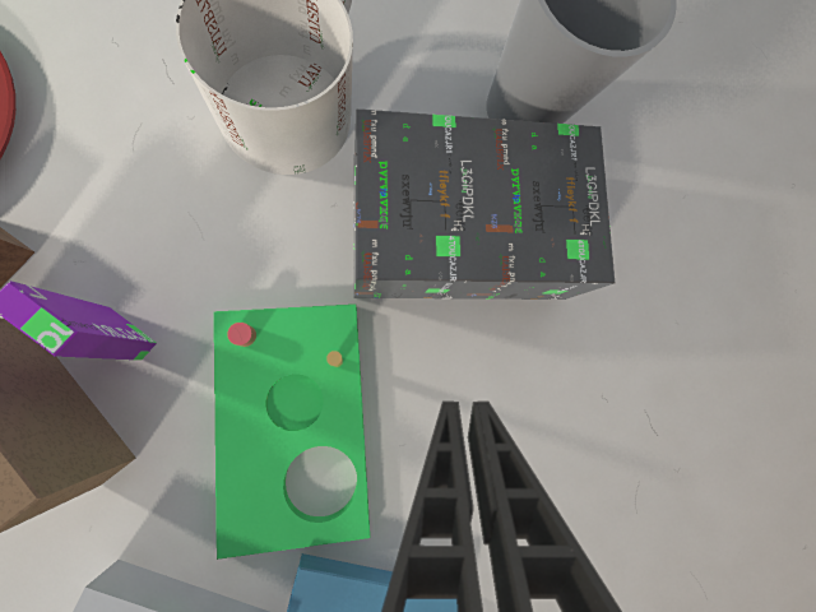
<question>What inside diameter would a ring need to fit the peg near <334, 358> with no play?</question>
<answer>0.6 cm</answer>
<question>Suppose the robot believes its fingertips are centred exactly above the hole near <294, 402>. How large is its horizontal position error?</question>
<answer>6.4 cm</answer>
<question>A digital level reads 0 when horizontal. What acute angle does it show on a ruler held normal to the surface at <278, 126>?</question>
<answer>0 degrees</answer>
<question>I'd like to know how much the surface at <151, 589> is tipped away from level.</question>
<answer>90 degrees</answer>
